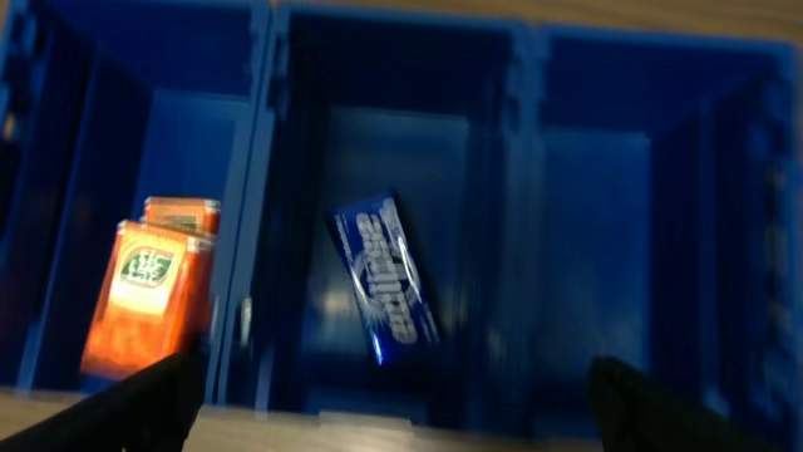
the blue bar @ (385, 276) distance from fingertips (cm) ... 9.9
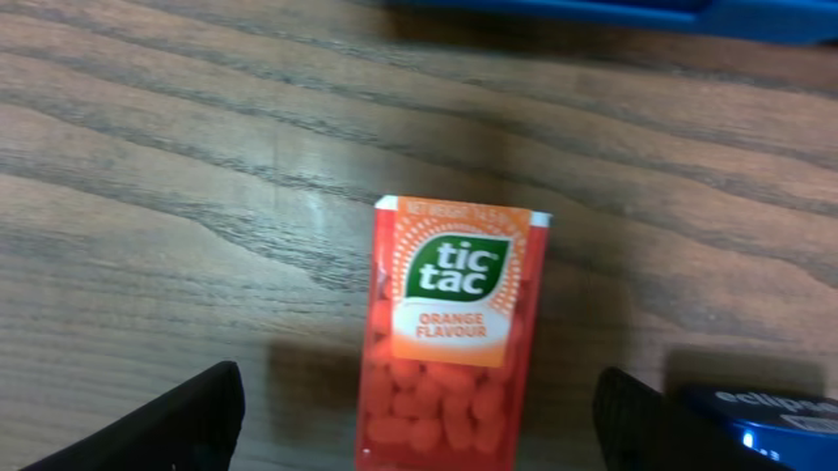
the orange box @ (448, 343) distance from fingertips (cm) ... 1.5
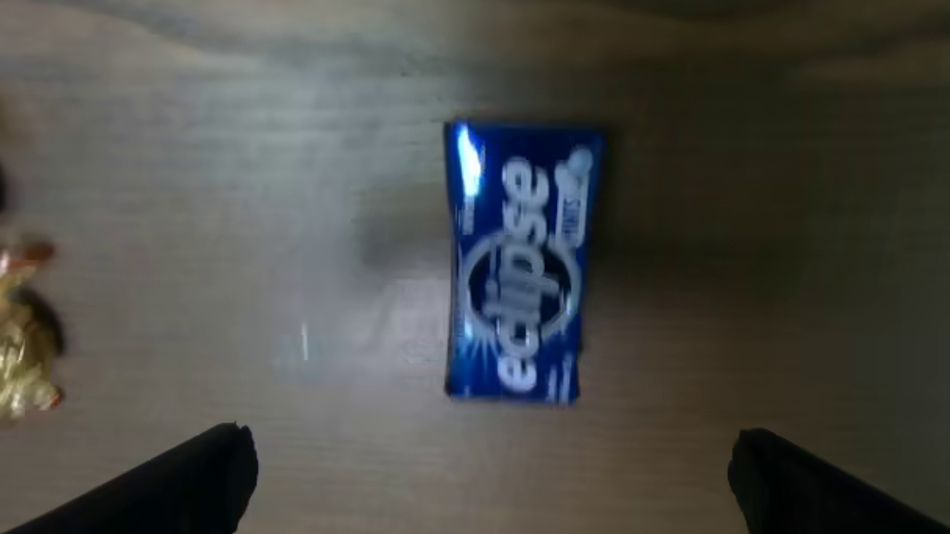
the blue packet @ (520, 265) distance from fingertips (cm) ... 4.3
